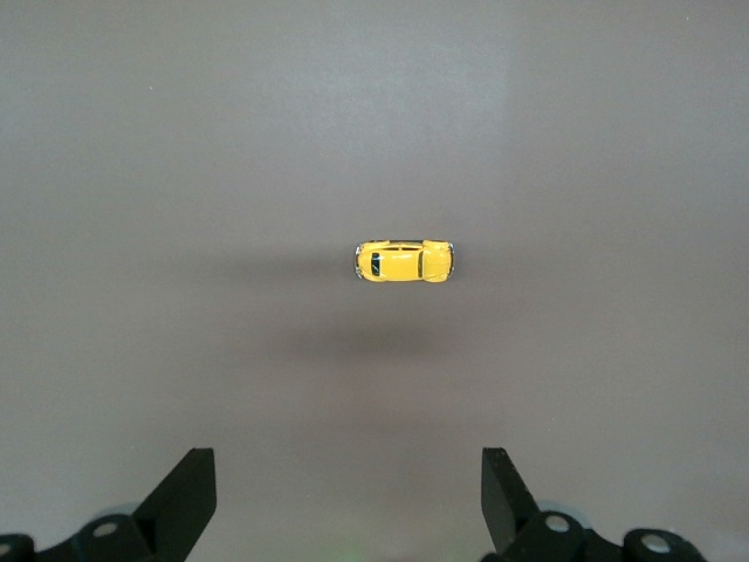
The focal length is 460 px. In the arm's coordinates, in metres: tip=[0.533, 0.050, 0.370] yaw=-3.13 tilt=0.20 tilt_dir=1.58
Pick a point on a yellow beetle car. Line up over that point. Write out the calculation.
Yellow beetle car: pixel (383, 260)
Where the gripper would land: (368, 251)
Gap right in the image ≈ 0.016 m
Gap up in the image ≈ -0.009 m
Image right, in the arm's axes = (cos(yaw), sin(yaw)) = (cos(-3.13), sin(-3.13)) = (-1.000, -0.012)
Image up, in the arm's axes = (-sin(yaw), cos(yaw)) = (0.012, -1.000)
Move = gap right · image right + gap up · image up = 0.016 · (-1.000, -0.012) + (-0.009) · (0.012, -1.000) = (-0.016, 0.009) m
Target = tip + move = (0.533, 0.050) + (-0.016, 0.009) = (0.517, 0.059) m
Length of the move = √((-0.016)² + 0.009²) = 0.018 m
Lined up already (within 0.02 m)? 0.018 < 0.02, so yes
